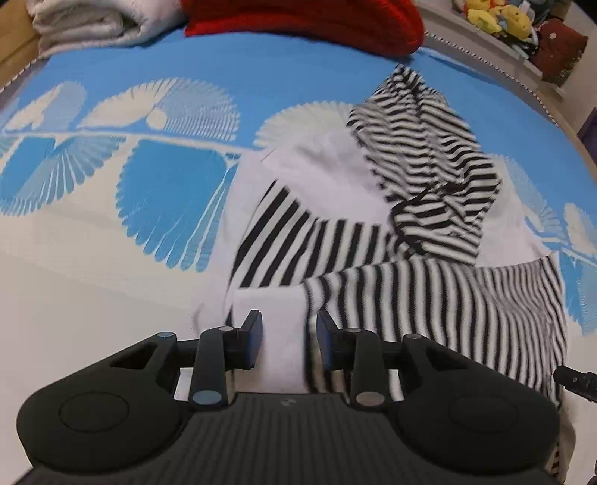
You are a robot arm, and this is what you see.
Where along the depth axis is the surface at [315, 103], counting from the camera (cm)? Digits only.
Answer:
37.5
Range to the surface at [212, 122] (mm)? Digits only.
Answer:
327
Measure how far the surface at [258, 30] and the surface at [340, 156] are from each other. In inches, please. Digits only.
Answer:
18.6
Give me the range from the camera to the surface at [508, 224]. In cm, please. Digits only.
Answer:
30.5
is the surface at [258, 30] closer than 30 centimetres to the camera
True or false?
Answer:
false
